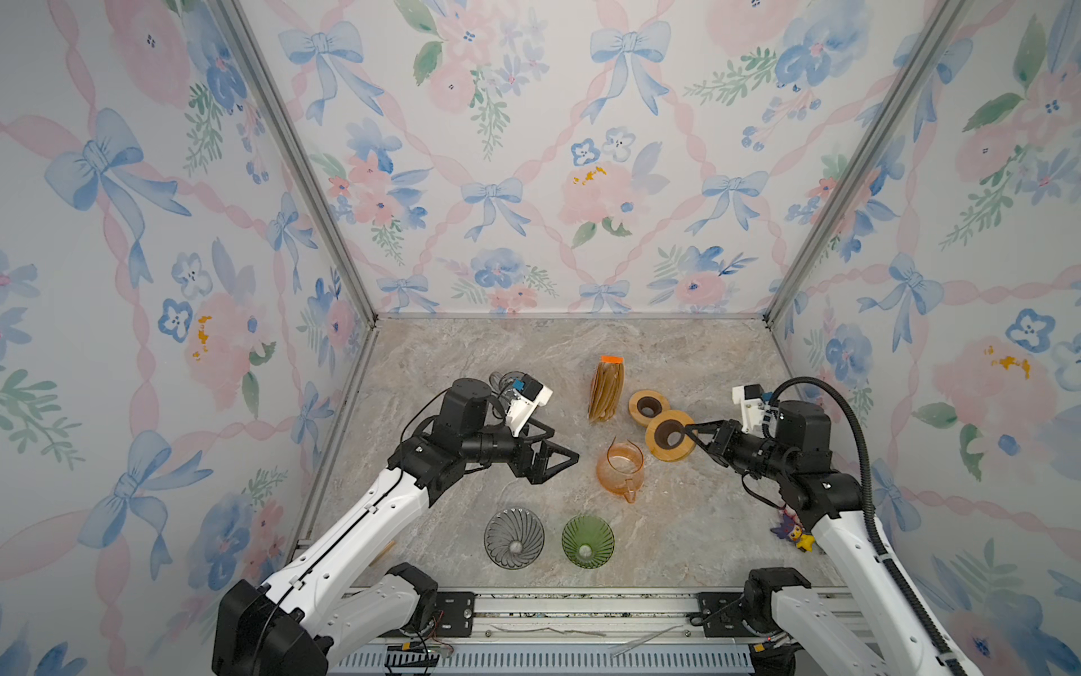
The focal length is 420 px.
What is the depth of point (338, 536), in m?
0.457
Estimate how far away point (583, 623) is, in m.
0.750
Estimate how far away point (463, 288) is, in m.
1.219
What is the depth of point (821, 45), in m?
0.779
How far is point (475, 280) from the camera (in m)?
1.199
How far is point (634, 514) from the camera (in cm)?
87.6
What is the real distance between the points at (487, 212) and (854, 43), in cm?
78.6
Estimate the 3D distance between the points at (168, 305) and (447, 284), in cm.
67.7
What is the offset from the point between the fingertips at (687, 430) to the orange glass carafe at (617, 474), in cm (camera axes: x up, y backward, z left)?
-13.0, -17.6, 10.0
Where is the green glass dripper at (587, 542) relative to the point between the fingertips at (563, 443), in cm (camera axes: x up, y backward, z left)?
-21.4, -10.7, -5.0
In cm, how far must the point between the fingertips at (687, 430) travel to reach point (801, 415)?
21.8
